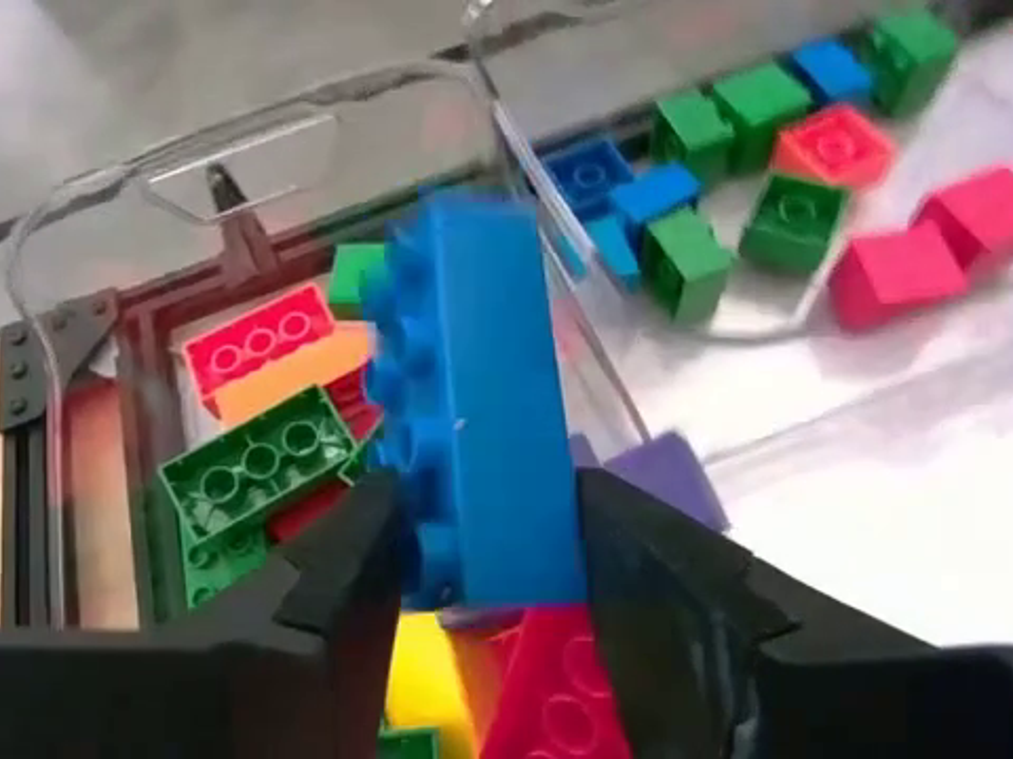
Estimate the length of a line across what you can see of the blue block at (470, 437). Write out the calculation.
Physical size ≈ 6.3 cm
Edges: (436, 198), (494, 603)
Size in pixels = √((494 − 436)² + (603 − 198)²) = 409 px
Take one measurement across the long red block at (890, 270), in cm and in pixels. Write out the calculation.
Physical size ≈ 3.0 cm
Edges: (877, 236), (907, 313)
Size in pixels = √((907 − 877)² + (313 − 236)²) = 83 px
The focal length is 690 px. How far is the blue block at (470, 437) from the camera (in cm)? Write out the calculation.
Distance = focal length × physical size / size in pixels = 690 × 6.3 / 409 = 10.6 cm
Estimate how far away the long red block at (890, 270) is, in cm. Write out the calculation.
Distance = focal length × physical size / size in pixels = 690 × 3.0 / 83 = 24.9 cm
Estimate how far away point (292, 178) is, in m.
0.27
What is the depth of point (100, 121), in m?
1.92
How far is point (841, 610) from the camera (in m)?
0.06
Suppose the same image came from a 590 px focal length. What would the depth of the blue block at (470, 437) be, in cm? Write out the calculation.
Distance = focal length × physical size / size in pixels = 590 × 6.3 / 409 = 9.1 cm
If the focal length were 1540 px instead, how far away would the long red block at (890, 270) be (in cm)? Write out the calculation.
Distance = focal length × physical size / size in pixels = 1540 × 3.0 / 83 = 55.7 cm
